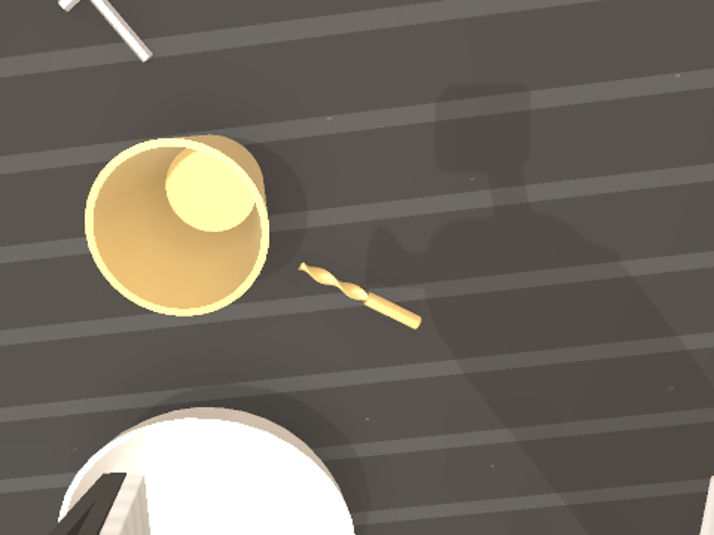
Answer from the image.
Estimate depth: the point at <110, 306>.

Around 38.2 centimeters.

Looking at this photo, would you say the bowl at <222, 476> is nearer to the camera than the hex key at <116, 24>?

No.

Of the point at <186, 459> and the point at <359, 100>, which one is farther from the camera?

The point at <186, 459>.

